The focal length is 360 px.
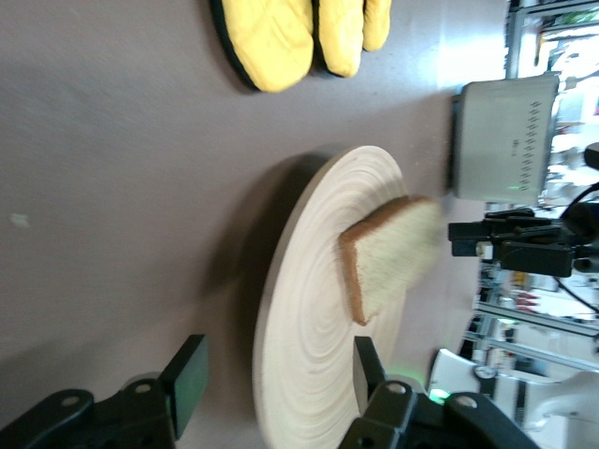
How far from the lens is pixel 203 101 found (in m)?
0.22

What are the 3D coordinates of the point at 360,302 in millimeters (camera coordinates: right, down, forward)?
(61, 78, 380)

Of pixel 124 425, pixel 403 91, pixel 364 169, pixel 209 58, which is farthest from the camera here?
pixel 403 91

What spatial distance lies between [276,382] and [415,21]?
497mm

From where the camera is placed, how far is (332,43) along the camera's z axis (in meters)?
0.28

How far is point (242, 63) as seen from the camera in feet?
0.74

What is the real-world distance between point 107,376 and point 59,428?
107 millimetres

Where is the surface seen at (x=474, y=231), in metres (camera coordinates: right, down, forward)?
(0.237, 0.004, 0.500)

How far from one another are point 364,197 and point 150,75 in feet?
0.77

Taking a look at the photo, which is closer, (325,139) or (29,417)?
(29,417)

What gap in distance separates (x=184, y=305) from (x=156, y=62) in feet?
0.46

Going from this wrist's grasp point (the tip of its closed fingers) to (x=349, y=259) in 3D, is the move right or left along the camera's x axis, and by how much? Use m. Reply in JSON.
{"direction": "right", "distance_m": 0.057}

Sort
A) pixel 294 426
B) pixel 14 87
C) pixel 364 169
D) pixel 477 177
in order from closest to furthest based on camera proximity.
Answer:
pixel 14 87 → pixel 294 426 → pixel 364 169 → pixel 477 177

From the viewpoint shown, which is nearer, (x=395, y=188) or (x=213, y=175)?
(x=213, y=175)

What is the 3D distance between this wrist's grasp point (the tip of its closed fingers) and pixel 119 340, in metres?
0.09

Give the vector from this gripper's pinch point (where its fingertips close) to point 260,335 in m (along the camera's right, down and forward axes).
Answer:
(-0.016, 0.004, 0.062)

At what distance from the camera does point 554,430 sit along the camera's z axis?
30.92 inches

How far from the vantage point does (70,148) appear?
16.1cm

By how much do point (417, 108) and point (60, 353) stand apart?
545 mm

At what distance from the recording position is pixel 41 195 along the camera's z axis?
15.4 cm

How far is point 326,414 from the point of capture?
358mm

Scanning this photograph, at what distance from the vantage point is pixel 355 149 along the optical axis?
0.950ft

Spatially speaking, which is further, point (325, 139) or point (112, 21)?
point (325, 139)

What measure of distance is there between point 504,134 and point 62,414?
0.80m

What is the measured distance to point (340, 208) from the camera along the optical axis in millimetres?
335

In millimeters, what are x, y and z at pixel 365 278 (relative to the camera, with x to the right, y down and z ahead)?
(65, 51, 373)

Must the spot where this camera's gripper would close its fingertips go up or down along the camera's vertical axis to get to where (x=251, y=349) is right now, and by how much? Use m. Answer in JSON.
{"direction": "down", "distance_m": 0.035}
